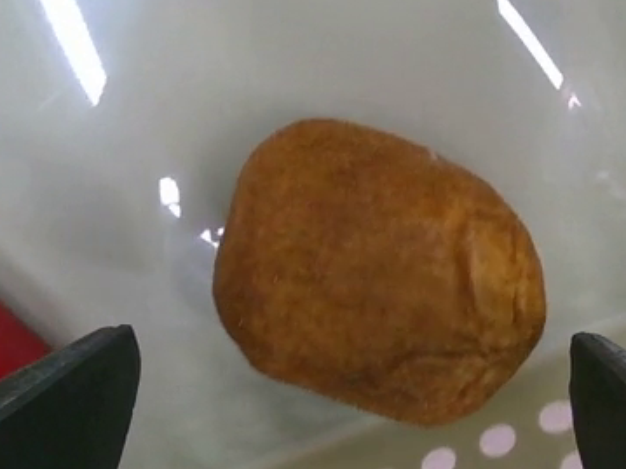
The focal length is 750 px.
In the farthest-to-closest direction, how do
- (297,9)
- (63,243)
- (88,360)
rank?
(63,243), (297,9), (88,360)

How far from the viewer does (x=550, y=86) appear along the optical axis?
0.510 ft

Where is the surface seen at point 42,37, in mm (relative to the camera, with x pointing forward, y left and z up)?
(153, 53, 39)

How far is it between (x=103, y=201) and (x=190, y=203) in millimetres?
18

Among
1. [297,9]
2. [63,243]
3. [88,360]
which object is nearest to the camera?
[88,360]

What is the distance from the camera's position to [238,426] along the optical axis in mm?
192

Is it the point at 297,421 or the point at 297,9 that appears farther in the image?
the point at 297,421

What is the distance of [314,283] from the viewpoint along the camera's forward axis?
0.441 ft

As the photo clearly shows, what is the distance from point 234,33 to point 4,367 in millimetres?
82

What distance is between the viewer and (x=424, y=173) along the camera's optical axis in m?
0.132

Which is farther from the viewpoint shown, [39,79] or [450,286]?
[39,79]

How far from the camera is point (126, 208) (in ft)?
0.550

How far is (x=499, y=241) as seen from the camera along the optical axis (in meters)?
0.130

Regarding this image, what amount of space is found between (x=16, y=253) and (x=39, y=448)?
0.239ft

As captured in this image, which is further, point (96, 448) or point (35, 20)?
point (35, 20)

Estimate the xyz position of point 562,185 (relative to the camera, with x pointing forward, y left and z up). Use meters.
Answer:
(0.164, -0.056, 0.011)

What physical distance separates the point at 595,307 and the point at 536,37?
2.71 inches

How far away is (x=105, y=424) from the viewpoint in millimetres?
134

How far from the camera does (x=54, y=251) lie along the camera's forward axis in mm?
172

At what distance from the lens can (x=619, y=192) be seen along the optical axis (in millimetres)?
165

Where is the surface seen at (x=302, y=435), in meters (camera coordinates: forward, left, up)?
(0.192, 0.002, -0.051)

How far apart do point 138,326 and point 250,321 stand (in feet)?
0.160

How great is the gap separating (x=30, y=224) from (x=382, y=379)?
0.280 ft
